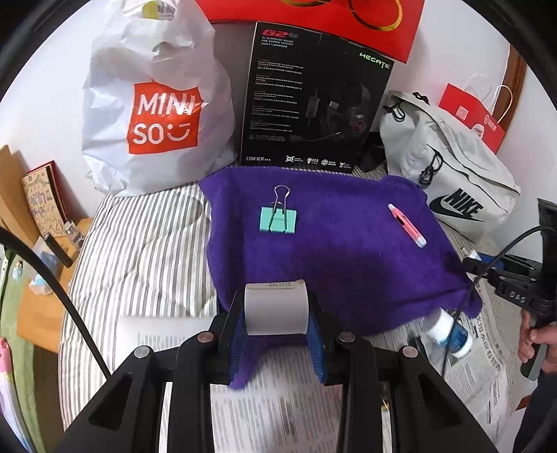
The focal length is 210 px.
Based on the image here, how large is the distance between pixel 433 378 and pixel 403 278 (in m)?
0.222

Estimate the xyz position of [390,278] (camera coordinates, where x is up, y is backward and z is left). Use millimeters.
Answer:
(-45, -234, -143)

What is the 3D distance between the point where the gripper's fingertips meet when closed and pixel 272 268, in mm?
90

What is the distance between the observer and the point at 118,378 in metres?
0.046

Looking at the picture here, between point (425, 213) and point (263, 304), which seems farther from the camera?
point (425, 213)

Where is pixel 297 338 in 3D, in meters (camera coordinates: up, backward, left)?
(-0.088, -0.182, -0.021)

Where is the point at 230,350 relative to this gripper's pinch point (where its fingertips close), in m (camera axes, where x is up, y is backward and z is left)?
(-0.005, 0.061, 0.016)

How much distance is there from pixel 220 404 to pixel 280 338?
8.2cm

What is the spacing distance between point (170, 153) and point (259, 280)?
0.589ft

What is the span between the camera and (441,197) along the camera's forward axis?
297mm

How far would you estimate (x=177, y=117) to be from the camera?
17.9cm

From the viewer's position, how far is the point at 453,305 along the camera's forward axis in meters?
0.212

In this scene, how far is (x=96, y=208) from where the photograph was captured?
0.255 meters

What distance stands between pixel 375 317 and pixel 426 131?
30.4 centimetres

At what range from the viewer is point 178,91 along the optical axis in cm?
15.6

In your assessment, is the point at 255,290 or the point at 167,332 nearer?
the point at 255,290

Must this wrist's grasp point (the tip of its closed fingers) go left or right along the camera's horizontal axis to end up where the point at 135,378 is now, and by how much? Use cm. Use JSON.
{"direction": "left", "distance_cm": 4.5}

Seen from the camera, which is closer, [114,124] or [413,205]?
[114,124]

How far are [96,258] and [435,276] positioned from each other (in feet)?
1.502

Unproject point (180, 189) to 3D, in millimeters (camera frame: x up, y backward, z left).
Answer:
(77, -286, 139)

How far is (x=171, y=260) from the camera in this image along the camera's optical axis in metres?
0.215

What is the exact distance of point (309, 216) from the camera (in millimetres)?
277

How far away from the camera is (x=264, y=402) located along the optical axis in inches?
5.67

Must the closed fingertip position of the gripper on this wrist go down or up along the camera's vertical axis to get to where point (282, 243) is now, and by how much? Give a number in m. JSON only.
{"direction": "up", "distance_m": 0.033}

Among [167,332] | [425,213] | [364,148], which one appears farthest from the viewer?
[364,148]

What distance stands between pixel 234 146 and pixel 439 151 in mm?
354

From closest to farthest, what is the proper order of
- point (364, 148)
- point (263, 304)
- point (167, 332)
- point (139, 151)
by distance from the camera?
point (263, 304), point (167, 332), point (139, 151), point (364, 148)
